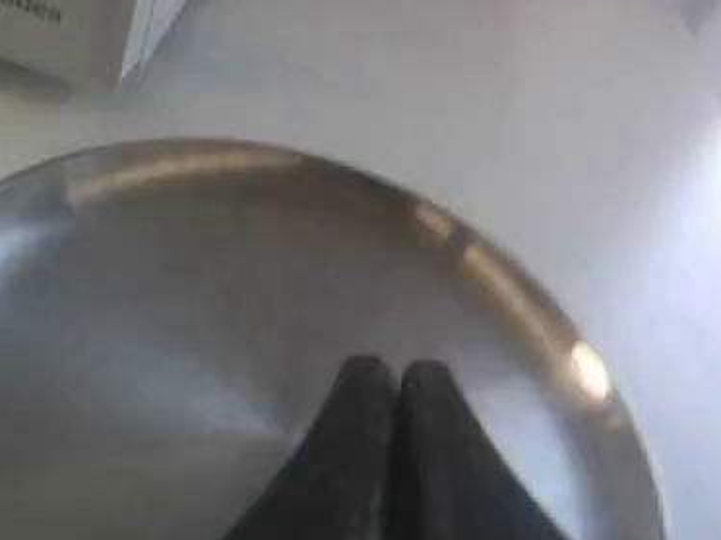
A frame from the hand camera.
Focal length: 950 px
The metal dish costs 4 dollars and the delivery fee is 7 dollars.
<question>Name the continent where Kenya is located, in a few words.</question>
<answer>Africa</answer>
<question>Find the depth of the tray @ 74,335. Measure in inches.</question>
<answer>I'd say 12.3 inches.</answer>
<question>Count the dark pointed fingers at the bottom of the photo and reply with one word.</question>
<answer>Two</answer>
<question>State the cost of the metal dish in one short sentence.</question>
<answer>The metal dish costs 4 dollars.</answer>
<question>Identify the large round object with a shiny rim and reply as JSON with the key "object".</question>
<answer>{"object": "metal dish or pan"}</answer>
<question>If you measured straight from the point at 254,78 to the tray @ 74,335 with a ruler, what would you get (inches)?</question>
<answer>Around 8.0 inches, point to point.</answer>
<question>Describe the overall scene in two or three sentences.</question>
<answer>A round, shiny metal dish or pan with a raised rim rests on a pale, smooth surface. Two dark gripper fingers reach in from the bottom of the view, over the dish. Part of a light-coloured object with some lettering shows in the top left corner, and the whole picture is rather blurry.</answer>
